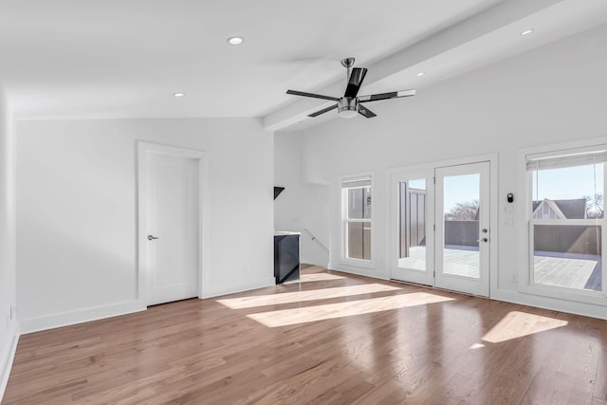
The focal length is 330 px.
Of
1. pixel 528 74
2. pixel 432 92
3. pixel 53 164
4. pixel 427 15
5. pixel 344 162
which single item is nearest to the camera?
pixel 427 15

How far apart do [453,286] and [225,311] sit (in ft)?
11.9

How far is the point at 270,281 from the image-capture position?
5816mm

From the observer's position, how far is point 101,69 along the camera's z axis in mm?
2553

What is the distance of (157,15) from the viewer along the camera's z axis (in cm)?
199

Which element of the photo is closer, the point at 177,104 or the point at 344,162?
the point at 177,104

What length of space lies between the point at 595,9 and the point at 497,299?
12.3ft

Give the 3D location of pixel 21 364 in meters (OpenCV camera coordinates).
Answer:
(-2.39, 1.38, 2.81)

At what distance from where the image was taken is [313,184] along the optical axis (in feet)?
27.1

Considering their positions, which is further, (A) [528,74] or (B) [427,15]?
(A) [528,74]

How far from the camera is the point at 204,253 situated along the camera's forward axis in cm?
496

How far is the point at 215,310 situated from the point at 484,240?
160 inches

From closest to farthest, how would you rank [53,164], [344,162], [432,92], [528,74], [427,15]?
[427,15] < [53,164] < [528,74] < [432,92] < [344,162]

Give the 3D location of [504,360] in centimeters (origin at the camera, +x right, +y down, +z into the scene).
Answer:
(172, 135, 283)

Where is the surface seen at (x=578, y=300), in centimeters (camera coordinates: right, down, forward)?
(342, 122, 412)

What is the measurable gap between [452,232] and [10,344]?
5.71 metres

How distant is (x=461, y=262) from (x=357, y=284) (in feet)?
5.81

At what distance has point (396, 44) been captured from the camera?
3553mm

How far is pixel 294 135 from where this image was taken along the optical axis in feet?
27.4

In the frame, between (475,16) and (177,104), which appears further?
(177,104)

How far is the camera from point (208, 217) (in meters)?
5.02

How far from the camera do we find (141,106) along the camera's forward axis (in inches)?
150

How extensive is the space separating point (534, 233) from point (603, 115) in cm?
165
